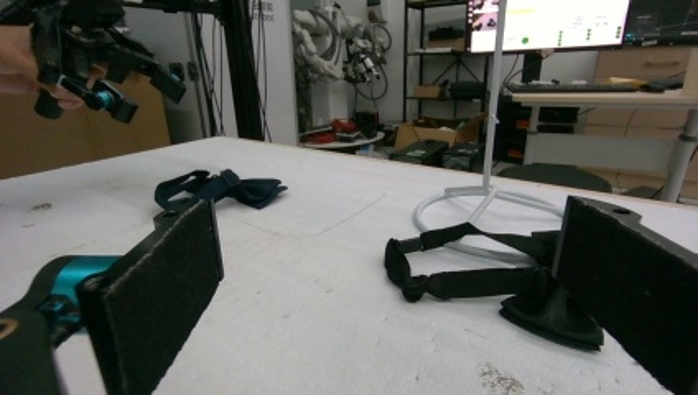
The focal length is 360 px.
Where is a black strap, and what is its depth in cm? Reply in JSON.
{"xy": [255, 191], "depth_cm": 36.9}
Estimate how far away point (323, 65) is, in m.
2.842
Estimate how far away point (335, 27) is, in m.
2.994
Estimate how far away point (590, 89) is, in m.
1.329
